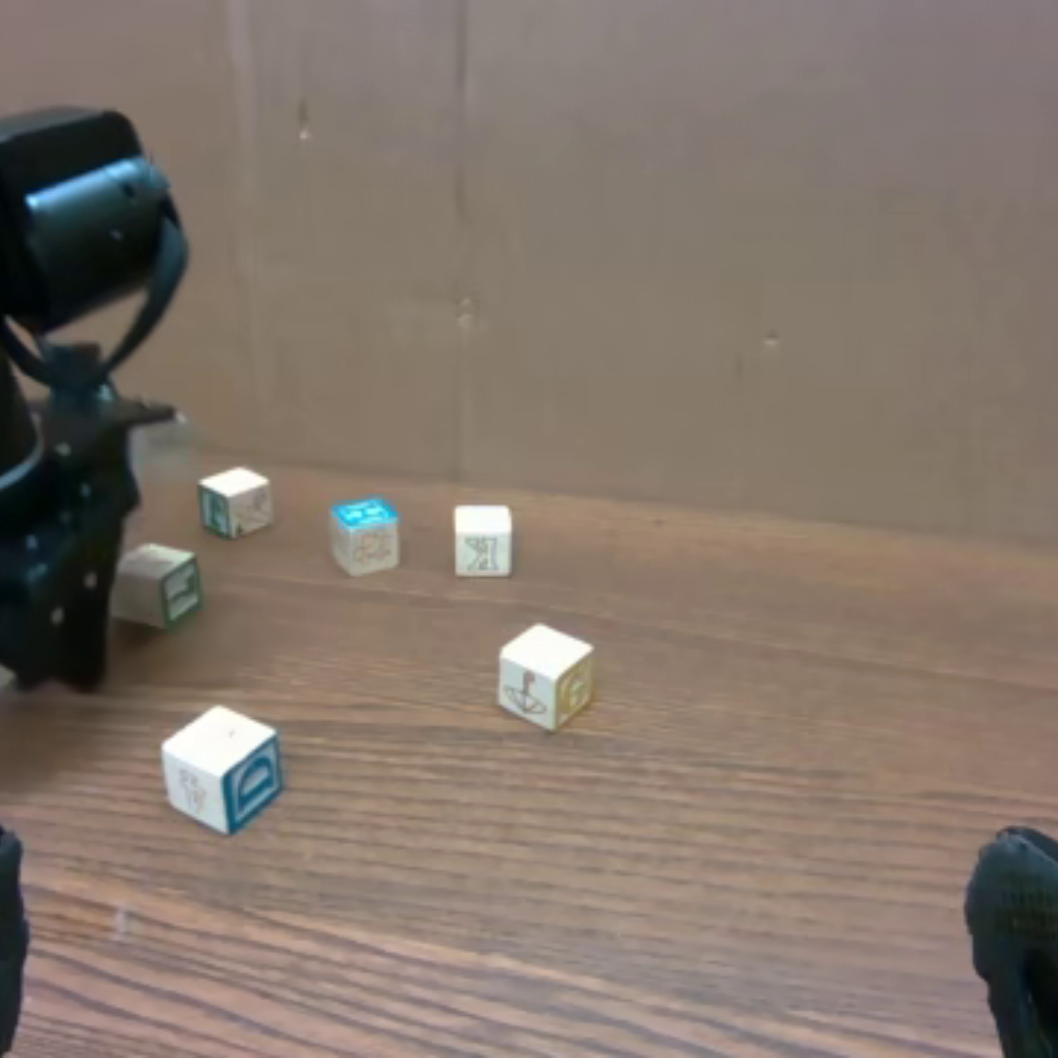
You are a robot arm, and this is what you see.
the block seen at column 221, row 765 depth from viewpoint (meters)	0.339
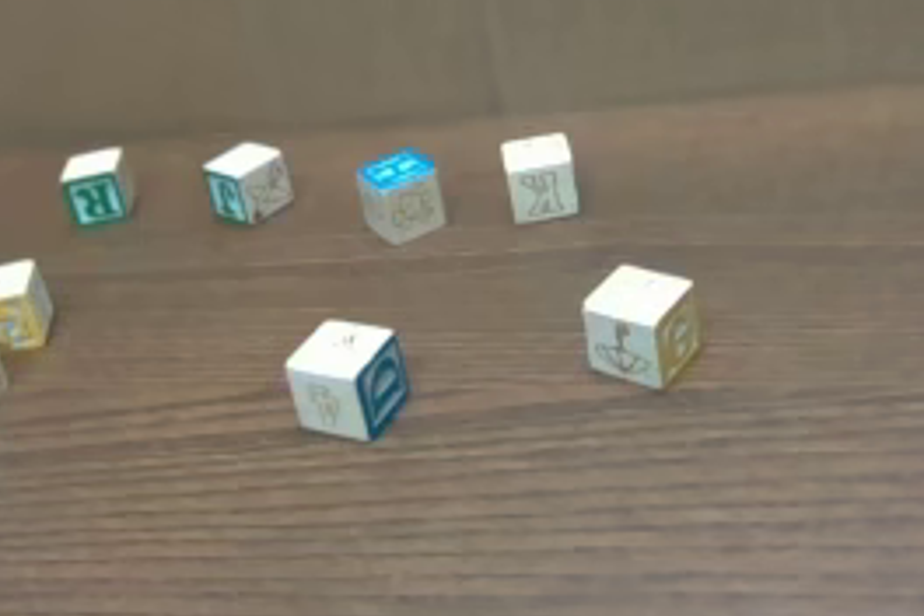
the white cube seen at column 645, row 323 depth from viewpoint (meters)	0.395
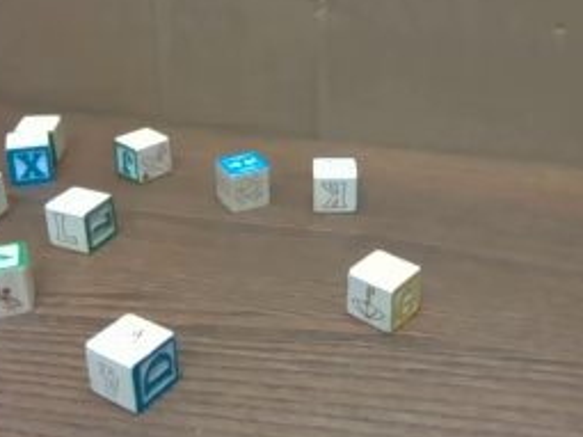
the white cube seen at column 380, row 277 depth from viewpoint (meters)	0.406
